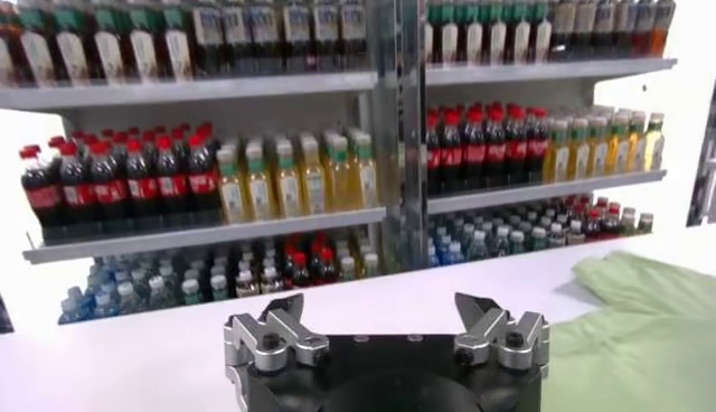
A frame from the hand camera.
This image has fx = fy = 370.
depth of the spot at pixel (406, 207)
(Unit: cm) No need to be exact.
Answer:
94 cm
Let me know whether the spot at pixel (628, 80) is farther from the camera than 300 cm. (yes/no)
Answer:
No
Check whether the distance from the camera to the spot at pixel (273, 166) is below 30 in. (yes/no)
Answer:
No
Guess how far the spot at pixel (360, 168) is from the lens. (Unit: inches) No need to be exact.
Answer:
39 in
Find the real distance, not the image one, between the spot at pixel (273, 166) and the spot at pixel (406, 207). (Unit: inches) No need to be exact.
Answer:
15 in
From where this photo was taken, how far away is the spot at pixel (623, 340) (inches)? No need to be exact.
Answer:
14 in
